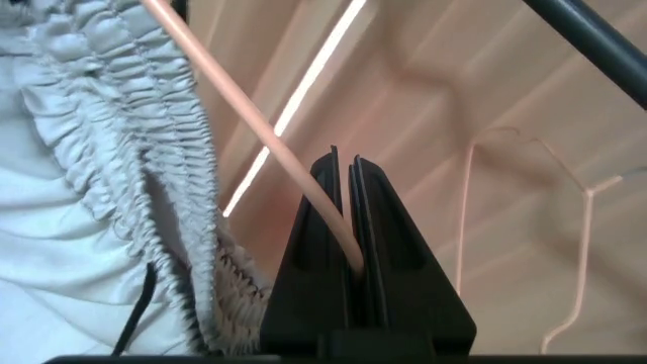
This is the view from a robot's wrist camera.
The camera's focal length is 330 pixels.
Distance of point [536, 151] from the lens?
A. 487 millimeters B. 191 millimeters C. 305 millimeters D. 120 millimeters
A. 487 millimeters
